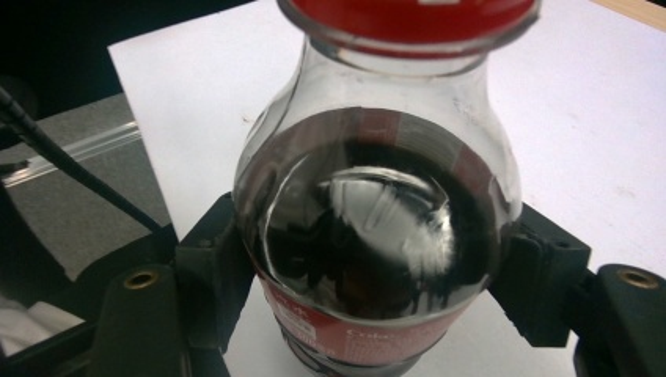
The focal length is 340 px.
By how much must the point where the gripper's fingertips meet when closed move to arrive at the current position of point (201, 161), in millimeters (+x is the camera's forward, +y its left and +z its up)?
(156, 111, 28)

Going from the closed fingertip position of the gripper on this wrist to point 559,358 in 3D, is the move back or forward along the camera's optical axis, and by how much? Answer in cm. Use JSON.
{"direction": "forward", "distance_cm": 6.5}

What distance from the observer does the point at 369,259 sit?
0.068 m

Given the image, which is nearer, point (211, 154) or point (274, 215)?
point (274, 215)

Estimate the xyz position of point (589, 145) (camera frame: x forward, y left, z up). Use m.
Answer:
(0.263, -0.200, 0.033)

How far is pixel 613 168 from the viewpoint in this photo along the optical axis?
0.816 feet

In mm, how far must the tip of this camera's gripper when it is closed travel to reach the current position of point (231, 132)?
203

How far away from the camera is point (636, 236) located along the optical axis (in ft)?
0.708

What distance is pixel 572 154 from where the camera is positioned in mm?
258

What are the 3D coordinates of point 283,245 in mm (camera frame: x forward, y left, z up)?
(72, 10, -12)

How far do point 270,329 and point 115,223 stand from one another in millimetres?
893

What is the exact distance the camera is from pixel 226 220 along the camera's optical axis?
0.273 feet

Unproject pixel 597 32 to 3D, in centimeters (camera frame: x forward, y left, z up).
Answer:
(35.3, -27.6, 16.2)

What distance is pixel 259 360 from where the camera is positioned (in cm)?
18.3

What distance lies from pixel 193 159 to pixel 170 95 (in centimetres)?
8.9

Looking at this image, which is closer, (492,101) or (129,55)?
(492,101)

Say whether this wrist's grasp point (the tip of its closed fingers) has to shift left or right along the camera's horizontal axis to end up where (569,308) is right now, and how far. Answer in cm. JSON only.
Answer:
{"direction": "right", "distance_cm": 4.3}

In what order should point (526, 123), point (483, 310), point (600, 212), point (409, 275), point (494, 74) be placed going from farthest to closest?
point (494, 74)
point (526, 123)
point (600, 212)
point (483, 310)
point (409, 275)

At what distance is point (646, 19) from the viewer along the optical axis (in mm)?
372

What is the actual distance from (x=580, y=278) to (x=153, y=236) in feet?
1.109

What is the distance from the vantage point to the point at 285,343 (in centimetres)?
18.8

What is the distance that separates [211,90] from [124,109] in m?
1.050

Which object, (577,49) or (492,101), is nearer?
(492,101)

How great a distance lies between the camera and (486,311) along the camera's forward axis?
0.193 m

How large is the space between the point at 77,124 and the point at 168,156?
1.131 m

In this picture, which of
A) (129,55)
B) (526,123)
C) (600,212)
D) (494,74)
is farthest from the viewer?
(129,55)
